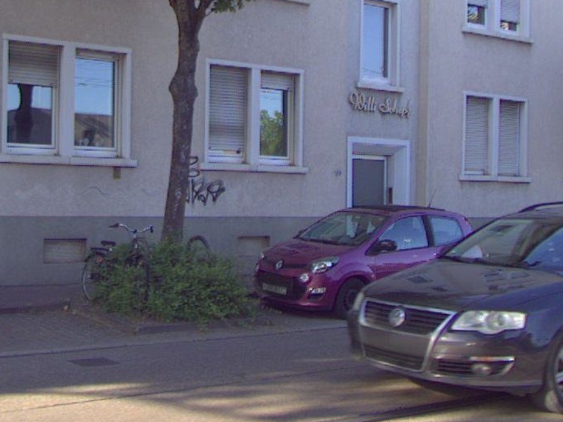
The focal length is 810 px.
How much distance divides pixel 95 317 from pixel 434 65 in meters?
10.9

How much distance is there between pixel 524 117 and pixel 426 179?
11.9ft

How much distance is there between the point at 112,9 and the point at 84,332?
588 cm

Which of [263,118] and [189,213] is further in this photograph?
[263,118]

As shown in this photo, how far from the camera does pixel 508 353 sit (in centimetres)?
644

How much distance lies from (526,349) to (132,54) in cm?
857

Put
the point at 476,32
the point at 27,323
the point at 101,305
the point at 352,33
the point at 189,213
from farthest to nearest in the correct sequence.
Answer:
the point at 476,32
the point at 352,33
the point at 189,213
the point at 101,305
the point at 27,323

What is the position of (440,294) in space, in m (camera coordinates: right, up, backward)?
(1.23, -0.64, -6.87)

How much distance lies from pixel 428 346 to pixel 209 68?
28.6 feet

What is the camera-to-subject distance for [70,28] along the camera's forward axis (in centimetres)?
1230

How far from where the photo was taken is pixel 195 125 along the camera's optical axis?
13987 mm

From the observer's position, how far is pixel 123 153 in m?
13.0

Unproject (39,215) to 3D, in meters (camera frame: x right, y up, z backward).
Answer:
(-3.74, -0.07, -12.07)

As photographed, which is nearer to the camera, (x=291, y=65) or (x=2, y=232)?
(x=2, y=232)

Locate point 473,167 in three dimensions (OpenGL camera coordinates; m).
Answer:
(4.19, 0.96, -19.32)

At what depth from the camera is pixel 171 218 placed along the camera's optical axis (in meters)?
10.5

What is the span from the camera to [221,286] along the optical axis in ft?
33.5

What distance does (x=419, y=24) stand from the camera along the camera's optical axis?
58.6 ft

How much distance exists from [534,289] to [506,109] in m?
13.9

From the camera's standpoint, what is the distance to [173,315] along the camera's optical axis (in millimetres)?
9647

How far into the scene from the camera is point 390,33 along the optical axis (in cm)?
1755

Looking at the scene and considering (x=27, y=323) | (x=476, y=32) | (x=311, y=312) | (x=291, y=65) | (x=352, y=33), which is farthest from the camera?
(x=476, y=32)

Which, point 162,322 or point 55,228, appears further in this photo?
point 55,228
